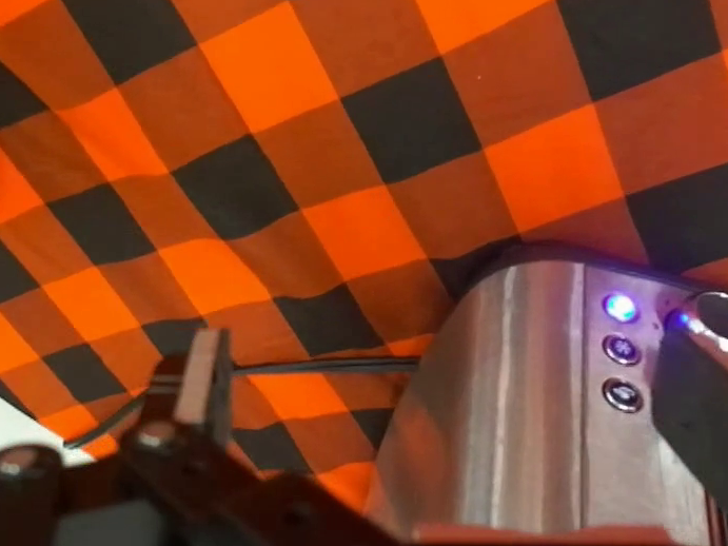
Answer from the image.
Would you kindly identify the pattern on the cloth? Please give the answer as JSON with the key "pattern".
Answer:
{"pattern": "checkered"}
Find the depth of the blue-lit button seen at (621, 307).
Answer:
26.1 cm
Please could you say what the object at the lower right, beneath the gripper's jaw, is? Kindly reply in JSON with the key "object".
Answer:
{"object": "metallic appliance with buttons, resembling a toaster"}
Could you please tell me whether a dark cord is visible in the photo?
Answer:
Yes, a dark cord runs across the cloth.
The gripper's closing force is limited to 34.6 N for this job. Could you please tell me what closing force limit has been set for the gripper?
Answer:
The gripper's closing force limit is 34.6 N.
